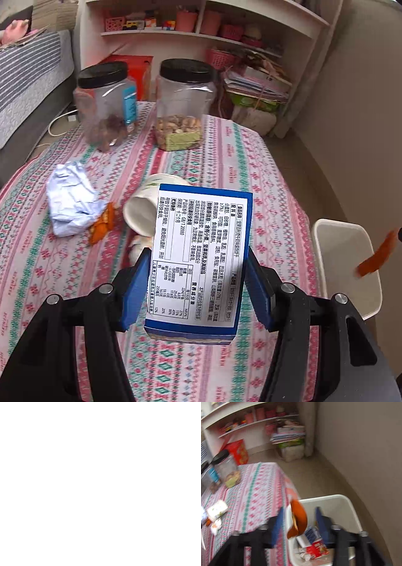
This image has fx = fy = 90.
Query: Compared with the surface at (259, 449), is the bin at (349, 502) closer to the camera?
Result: yes
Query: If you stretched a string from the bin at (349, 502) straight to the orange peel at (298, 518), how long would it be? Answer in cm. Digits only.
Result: 25.4
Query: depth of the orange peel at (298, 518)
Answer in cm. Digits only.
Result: 11.3
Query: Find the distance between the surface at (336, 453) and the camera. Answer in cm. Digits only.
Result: 67.0
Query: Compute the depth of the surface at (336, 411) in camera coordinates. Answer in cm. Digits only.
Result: 49.0
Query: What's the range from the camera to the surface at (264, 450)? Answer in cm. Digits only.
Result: 118.3
